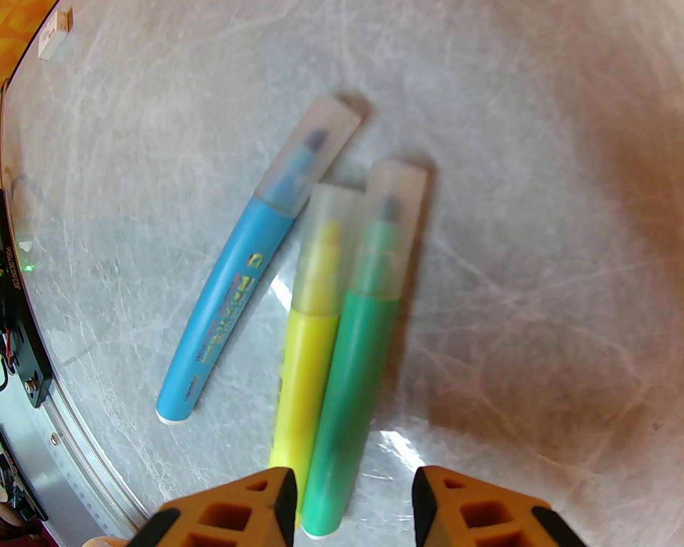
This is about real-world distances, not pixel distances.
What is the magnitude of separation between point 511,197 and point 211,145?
4.05 inches

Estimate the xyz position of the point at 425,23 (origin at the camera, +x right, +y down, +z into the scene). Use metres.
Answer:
(0.027, -0.090, 0.090)

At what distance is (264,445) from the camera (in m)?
0.127

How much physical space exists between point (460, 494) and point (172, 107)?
165 millimetres

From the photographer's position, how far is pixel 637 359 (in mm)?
85

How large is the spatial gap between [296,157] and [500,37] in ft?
0.260

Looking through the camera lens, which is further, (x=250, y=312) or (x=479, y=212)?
(x=250, y=312)

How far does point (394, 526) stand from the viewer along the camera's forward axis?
0.383 ft

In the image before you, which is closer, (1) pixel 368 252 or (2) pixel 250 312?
(1) pixel 368 252

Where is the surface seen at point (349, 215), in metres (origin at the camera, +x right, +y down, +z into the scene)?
(0.001, -0.021, 0.097)

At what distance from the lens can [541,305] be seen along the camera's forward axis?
9.3cm

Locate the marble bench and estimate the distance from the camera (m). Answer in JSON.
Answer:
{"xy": [534, 256], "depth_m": 0.092}

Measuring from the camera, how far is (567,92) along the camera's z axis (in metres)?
0.081

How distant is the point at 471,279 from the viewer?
99 mm

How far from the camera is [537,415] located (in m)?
0.097

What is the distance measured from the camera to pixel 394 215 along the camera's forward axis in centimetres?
9.6

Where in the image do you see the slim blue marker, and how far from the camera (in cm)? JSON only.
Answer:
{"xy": [224, 315], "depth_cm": 11.2}

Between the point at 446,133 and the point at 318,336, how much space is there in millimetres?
70

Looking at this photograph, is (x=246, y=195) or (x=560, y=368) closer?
(x=560, y=368)
